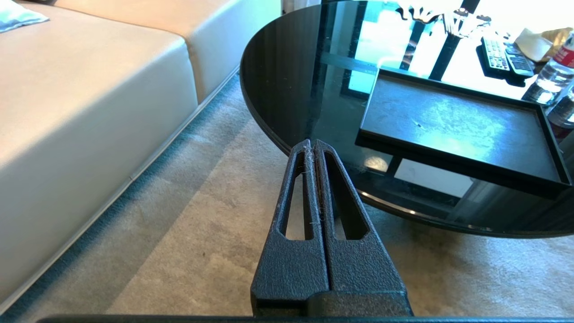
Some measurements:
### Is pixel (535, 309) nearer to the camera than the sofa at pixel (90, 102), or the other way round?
The sofa at pixel (90, 102)

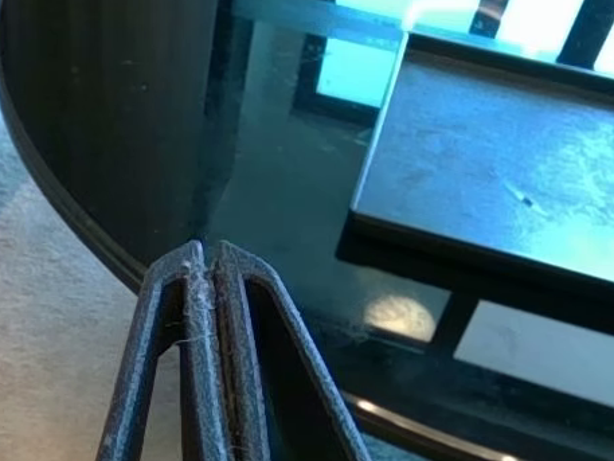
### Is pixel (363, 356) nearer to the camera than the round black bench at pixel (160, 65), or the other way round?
Pixel (363, 356)

